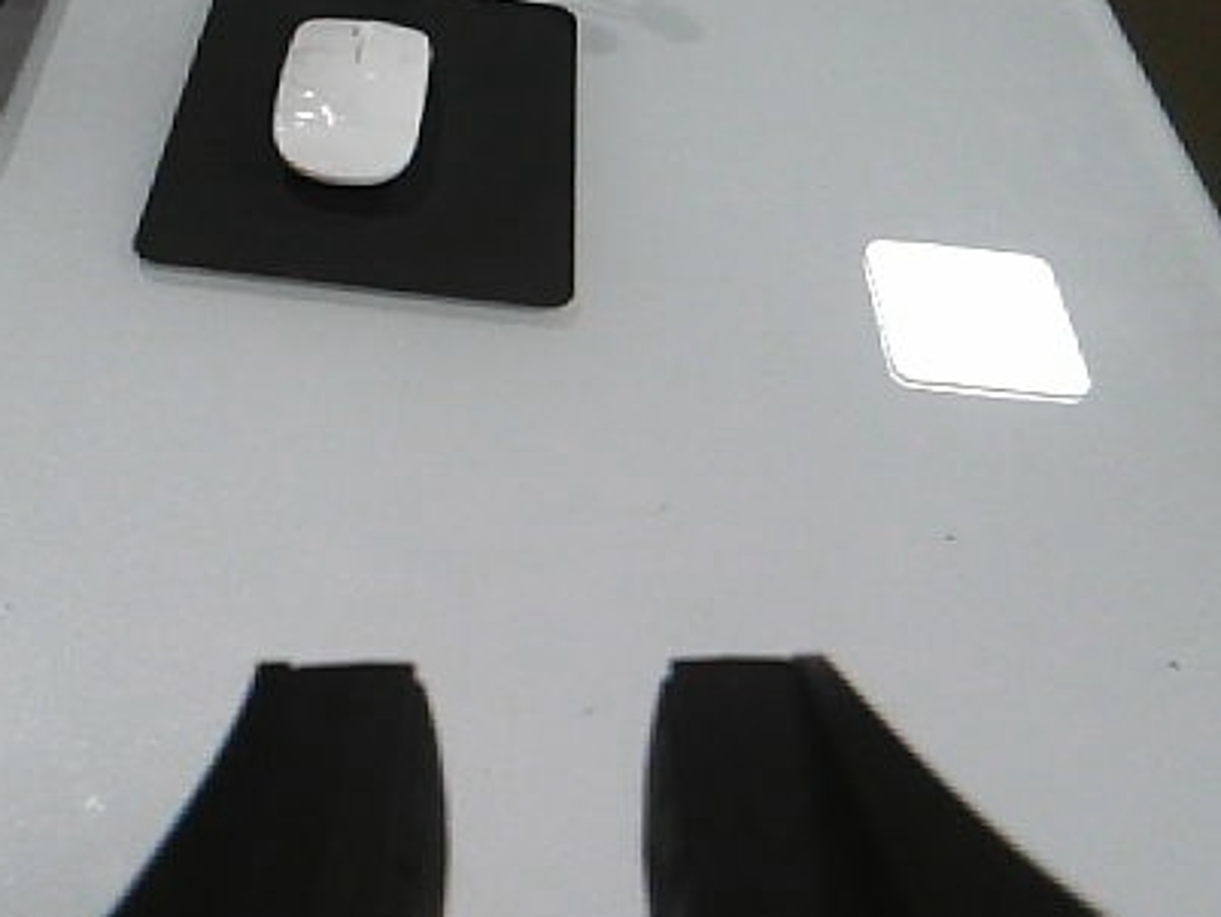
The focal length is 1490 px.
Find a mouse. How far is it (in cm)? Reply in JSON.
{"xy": [347, 116], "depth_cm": 58.6}
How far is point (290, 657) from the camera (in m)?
0.433
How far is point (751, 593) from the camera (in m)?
0.475
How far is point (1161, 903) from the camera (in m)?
0.419
